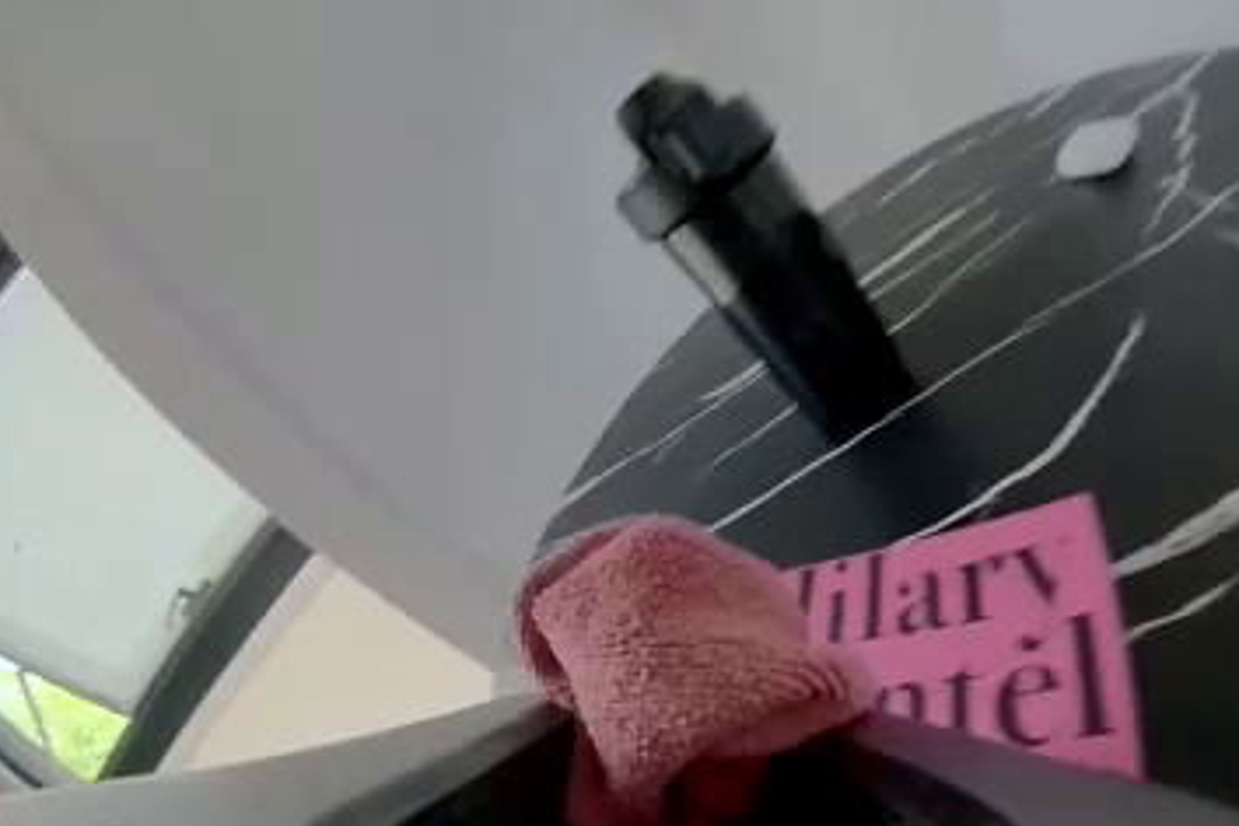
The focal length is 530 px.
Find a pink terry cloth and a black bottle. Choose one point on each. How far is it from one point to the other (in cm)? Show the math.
Pink terry cloth: at (652, 631), depth ≈ 7.5 cm
Black bottle: at (715, 197), depth ≈ 23.1 cm
Gap in the image plane ≈ 14.2 cm
Depth gap = 23.1 - 7.5 = 15.6 cm
Distance = √(gap in the image plane² + depth gap²) = √(14.2² + 15.6²) = 21.1 cm
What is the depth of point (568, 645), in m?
0.084
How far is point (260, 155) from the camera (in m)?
0.564
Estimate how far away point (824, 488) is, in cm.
28.9
